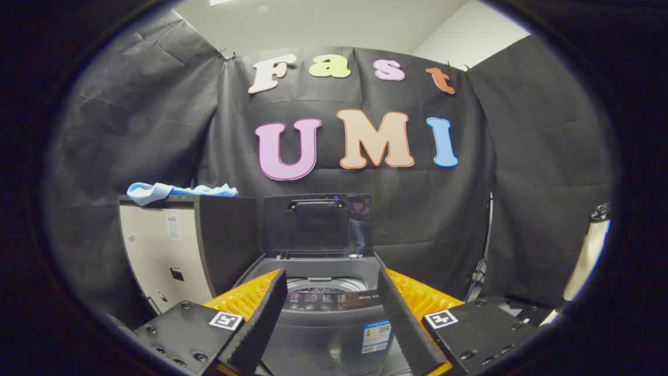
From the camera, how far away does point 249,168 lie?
31.27 inches

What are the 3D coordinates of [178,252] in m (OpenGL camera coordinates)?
(-0.311, -0.142, -0.265)

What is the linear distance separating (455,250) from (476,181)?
1.369 feet

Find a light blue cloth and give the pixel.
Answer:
(177,191)

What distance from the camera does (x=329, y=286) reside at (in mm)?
489

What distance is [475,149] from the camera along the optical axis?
2.554 feet

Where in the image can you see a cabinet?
[160,253]

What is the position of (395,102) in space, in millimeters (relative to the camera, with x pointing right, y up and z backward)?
(291, 473, -803)

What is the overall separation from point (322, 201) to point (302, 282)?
29.6cm

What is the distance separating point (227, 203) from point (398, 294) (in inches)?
16.33

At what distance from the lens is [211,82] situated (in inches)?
27.47

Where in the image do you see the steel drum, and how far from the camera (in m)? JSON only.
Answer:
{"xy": [325, 284], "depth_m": 0.499}

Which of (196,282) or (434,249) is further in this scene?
(434,249)

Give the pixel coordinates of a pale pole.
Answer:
[587, 259]

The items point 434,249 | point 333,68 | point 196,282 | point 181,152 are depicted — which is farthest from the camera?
point 333,68

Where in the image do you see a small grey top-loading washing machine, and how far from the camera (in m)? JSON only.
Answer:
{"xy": [332, 329], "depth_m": 0.263}

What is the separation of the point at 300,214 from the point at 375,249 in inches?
15.27

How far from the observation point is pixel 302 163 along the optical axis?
781 millimetres

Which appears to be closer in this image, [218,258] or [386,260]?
[218,258]

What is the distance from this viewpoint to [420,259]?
749mm

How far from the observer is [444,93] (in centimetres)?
81.6

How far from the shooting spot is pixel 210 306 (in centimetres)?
6.9
